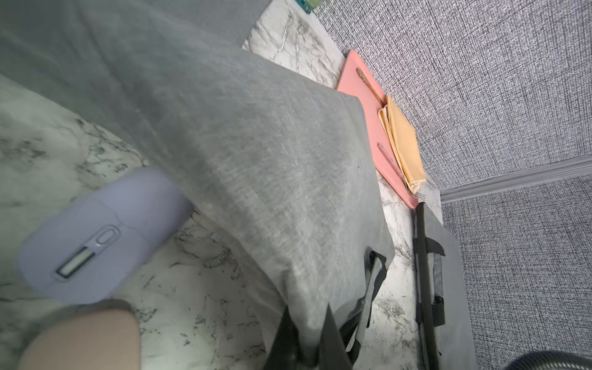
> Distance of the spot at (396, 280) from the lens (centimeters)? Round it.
Approx. 43 centimeters
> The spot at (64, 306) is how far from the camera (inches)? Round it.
Approx. 5 inches
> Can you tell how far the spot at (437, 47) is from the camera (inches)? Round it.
Approx. 20 inches
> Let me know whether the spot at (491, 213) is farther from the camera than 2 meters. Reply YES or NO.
NO
